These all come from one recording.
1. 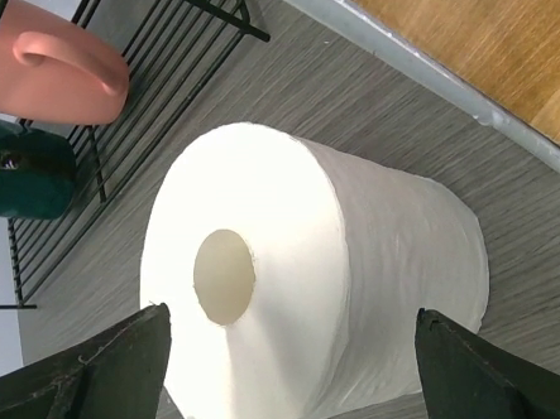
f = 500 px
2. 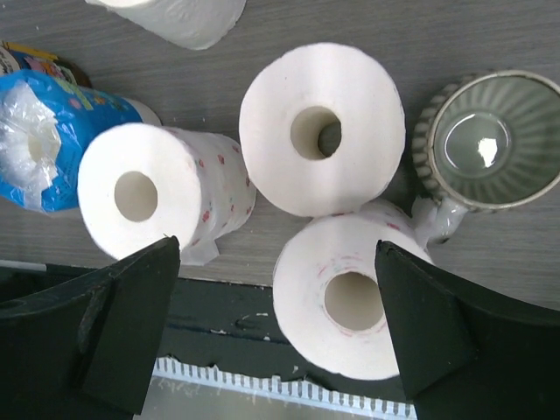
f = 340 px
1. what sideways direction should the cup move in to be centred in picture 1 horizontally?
right
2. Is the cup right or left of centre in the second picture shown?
right
